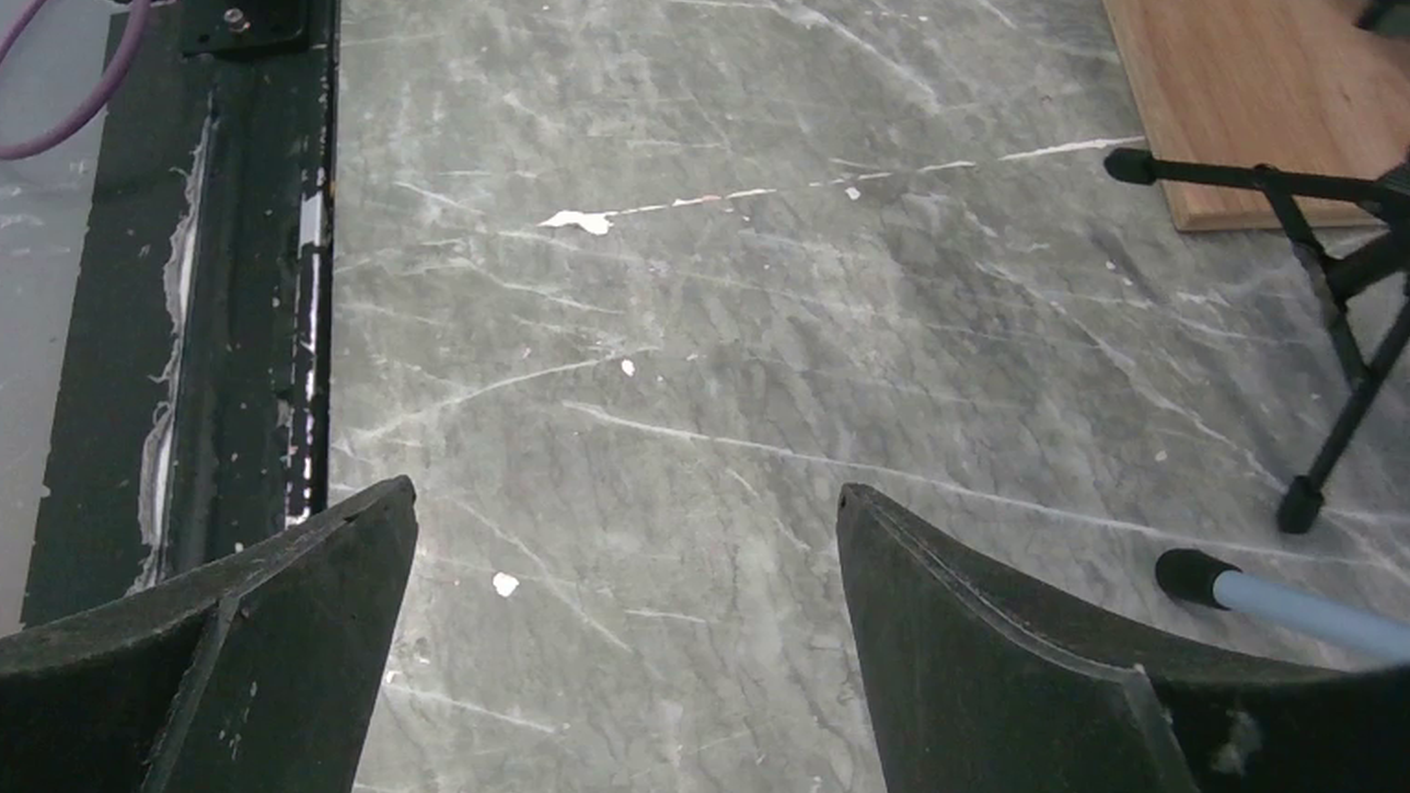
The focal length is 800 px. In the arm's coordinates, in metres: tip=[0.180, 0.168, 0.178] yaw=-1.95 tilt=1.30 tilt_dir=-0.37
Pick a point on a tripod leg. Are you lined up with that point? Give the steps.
Tripod leg: at (1305, 494)
Where the gripper would land, going straight down: (655, 639)
Error right in the picture ≈ 0.251 m
Error up in the picture ≈ 0.051 m
Picture right, in the arm's axes = (cos(yaw), sin(yaw)) = (cos(-1.95), sin(-1.95)) = (-0.370, -0.929)
Picture up, in the arm's axes = (-sin(yaw), cos(yaw)) = (0.929, -0.370)
Move = error right * picture right + error up * picture up = 0.251 * (-0.370, -0.929) + 0.051 * (0.929, -0.370) = (-0.045, -0.252) m
Goal = tip + move = (0.180, 0.168) + (-0.045, -0.252) = (0.135, -0.084) m
Distance to move = sqrt((-0.045)^2 + (-0.252)^2) = 0.256 m
Lined up (within 0.02 m)? 0.256 >= 0.02, so no
